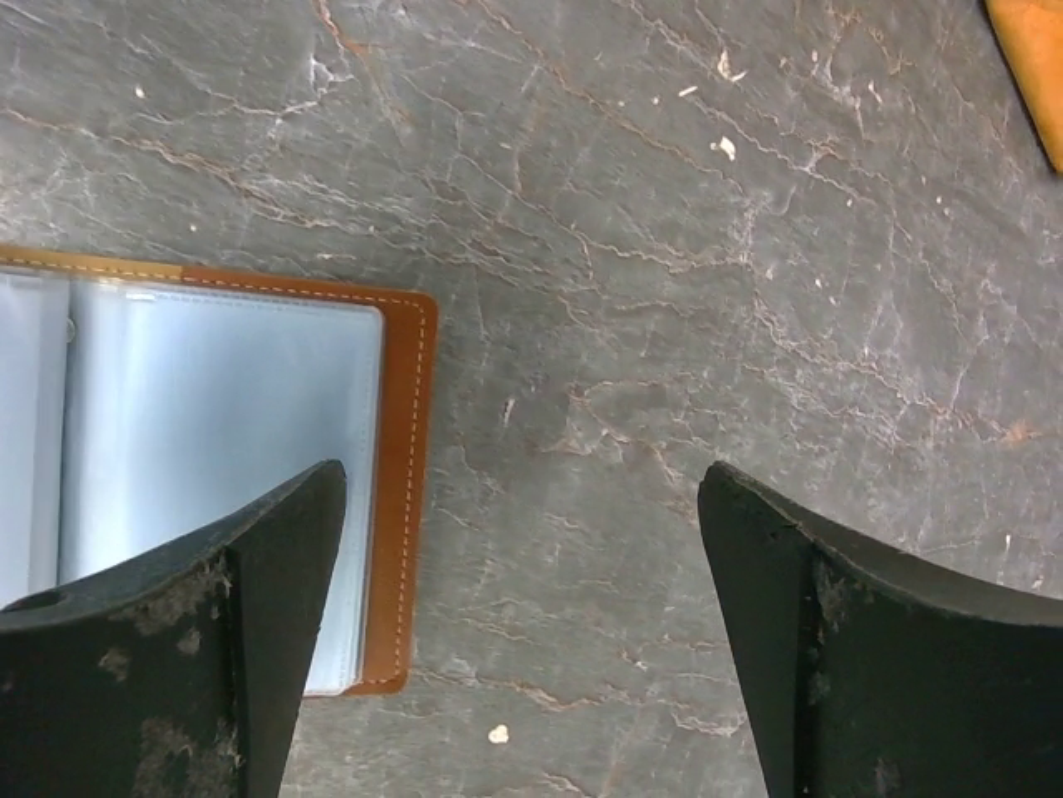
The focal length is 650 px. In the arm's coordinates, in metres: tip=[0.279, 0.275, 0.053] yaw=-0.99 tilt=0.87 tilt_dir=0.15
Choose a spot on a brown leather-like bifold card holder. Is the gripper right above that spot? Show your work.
Brown leather-like bifold card holder: at (168, 391)
Going straight down, the gripper lands at: (457, 449)
Gap right in the picture: about -0.071 m
Gap up in the picture: about 0.021 m
Picture right, in the arm's axes = (cos(yaw), sin(yaw)) = (cos(-0.99), sin(-0.99)) = (0.549, -0.836)
Picture up, in the arm's axes = (-sin(yaw), cos(yaw)) = (0.836, 0.549)
Move = gap right * picture right + gap up * picture up = -0.071 * (0.549, -0.836) + 0.021 * (0.836, 0.549) = (-0.021, 0.071) m
Goal = tip + move = (0.279, 0.275) + (-0.021, 0.071) = (0.258, 0.346) m
Distance to move = sqrt((-0.021)^2 + 0.071^2) = 0.074 m
Lined up (within 0.02 m)? 0.074 >= 0.02, so no
